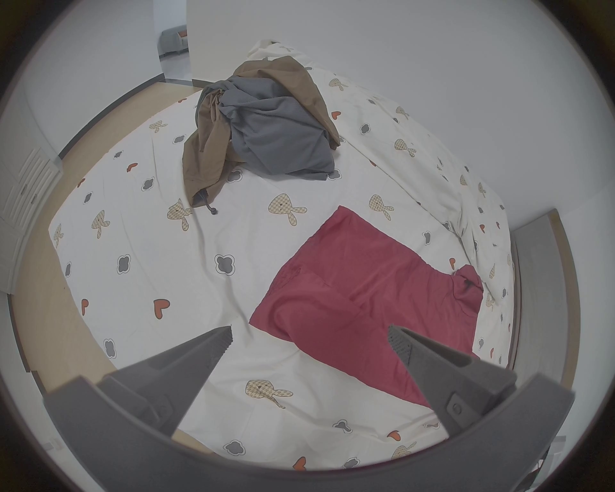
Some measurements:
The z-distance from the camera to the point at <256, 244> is 13.0 inches.
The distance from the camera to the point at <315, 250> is 13.4 inches.
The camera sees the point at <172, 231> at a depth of 11.7 inches.
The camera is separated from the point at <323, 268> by 13.1 inches.
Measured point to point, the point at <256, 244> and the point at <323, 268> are 5.7 inches apart.
